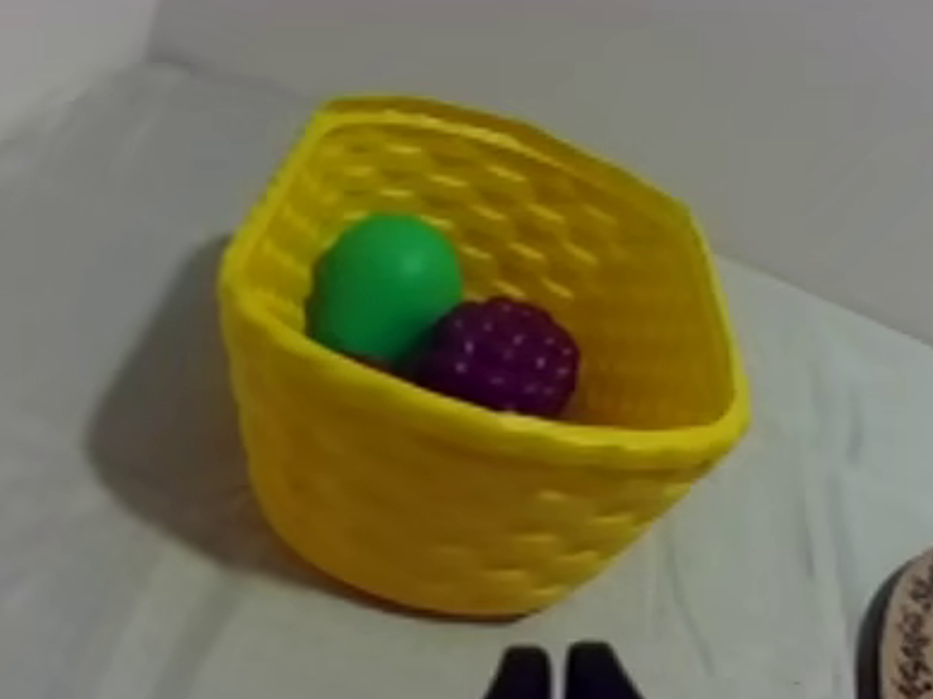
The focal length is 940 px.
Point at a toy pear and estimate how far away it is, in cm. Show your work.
Pixel: (385, 287)
Opposite edges: (331, 245), (428, 331)
Apparent size = √((428 − 331)² + (331 − 245)²) = 130 px
Actual size ≈ 5.8 cm
Distance = focal length × actual size ÷ apparent size = 940 × 5.8 ÷ 130 = 41.9 cm
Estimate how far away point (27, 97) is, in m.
0.493
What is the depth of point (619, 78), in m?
0.602
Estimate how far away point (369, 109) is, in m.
0.406
